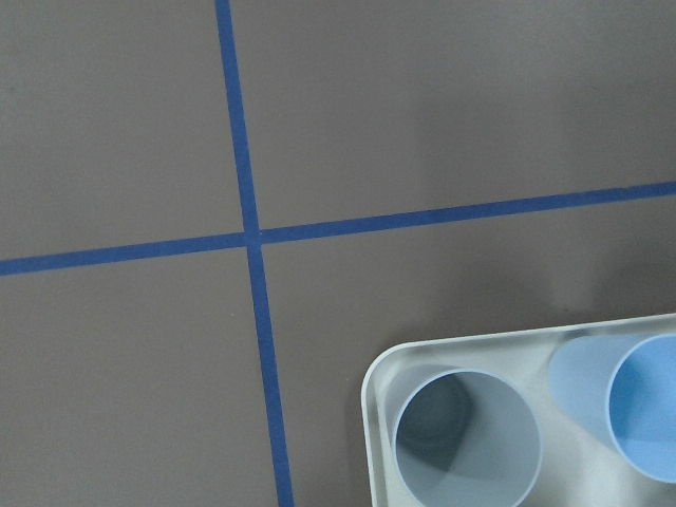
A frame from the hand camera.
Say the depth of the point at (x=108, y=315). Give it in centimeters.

Close to 31.7cm.

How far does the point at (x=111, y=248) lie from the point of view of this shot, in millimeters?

The camera is 320mm from the point at (x=111, y=248).

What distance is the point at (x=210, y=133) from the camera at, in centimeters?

Estimated at 33.1cm.

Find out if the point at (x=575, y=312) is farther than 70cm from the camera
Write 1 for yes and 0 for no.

0

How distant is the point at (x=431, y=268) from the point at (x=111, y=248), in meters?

It's about 0.213m.

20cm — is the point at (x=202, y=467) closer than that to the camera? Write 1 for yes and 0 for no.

0

